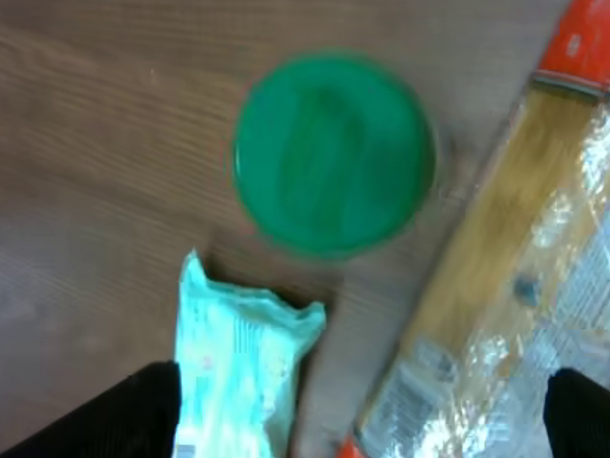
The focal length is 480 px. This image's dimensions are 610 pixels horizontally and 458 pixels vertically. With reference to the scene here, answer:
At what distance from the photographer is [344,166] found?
0.149 metres

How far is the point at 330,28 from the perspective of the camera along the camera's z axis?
0.233 m

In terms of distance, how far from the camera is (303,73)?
0.152 m

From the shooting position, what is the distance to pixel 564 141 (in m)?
0.167

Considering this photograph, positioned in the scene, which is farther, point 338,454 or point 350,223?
point 338,454

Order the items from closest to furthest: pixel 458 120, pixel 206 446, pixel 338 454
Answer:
pixel 458 120, pixel 338 454, pixel 206 446

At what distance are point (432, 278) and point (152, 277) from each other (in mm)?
162

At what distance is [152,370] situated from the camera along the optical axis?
0.302 ft

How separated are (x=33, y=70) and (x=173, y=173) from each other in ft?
0.384

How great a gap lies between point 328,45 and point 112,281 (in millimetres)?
188

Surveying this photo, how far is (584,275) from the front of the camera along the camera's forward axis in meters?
0.167

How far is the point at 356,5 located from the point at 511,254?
0.456 ft

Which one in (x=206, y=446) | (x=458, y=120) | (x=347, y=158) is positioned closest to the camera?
(x=347, y=158)

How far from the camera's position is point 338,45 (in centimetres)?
23.2

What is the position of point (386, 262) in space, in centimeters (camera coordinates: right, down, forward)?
(4.1, 1.6, 23.4)

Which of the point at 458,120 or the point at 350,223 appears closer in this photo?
the point at 350,223

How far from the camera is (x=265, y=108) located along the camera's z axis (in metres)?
0.158

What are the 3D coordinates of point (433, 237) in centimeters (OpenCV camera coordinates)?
(6.2, 0.4, 22.4)

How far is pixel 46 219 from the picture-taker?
317 millimetres

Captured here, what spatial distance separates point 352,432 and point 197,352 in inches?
3.42

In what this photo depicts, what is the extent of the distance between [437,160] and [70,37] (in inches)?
8.98

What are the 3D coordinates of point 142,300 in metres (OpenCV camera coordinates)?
(-0.094, 0.042, 0.295)
